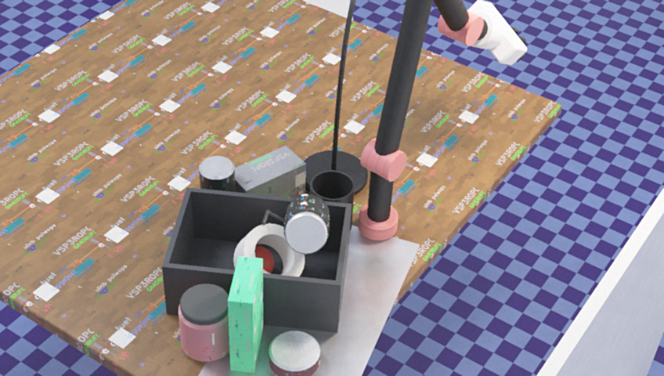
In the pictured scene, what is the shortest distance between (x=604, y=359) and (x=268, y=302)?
1.886 ft

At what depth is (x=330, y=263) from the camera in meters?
1.930

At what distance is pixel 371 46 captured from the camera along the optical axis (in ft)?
8.096

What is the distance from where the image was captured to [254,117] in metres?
2.251

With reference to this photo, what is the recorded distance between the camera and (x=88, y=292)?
6.101 ft

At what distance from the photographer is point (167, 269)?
1750mm

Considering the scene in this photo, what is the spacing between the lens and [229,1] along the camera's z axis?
8.501ft

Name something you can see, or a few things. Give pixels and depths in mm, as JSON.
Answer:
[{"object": "can", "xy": [294, 354], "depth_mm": 1728}]

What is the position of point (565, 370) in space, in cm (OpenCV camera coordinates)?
(32.1, 25.0, 143.9)

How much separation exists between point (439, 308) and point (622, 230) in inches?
26.58

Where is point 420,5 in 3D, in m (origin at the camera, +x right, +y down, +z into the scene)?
(0.145, -0.298, 1.709)

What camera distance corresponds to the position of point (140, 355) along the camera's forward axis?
176.0cm

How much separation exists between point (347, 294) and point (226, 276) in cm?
24.6

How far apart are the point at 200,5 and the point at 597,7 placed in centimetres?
211.1

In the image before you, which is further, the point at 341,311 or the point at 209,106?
the point at 209,106

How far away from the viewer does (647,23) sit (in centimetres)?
408.2

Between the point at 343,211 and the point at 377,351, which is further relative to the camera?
the point at 377,351
